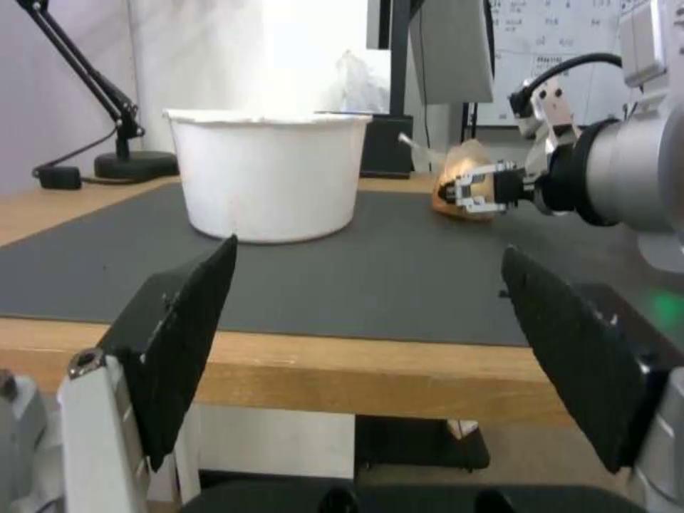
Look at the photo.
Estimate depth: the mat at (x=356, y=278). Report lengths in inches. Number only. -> 11.3
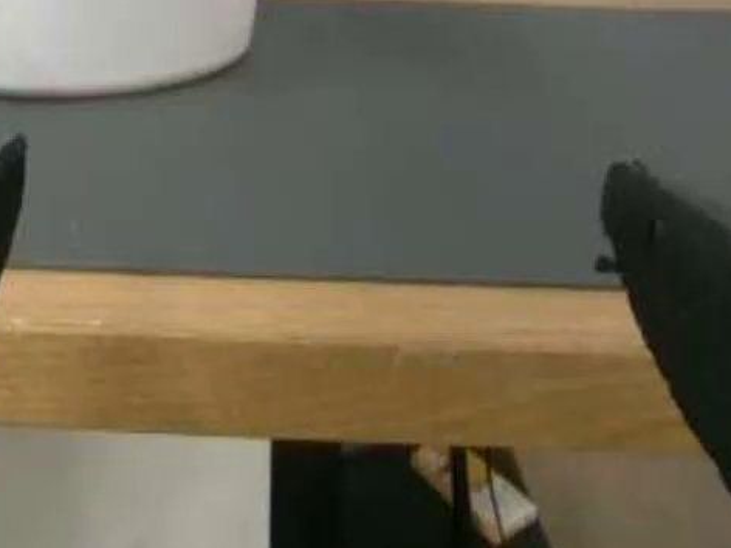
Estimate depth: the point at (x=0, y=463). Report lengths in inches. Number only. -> 38.9
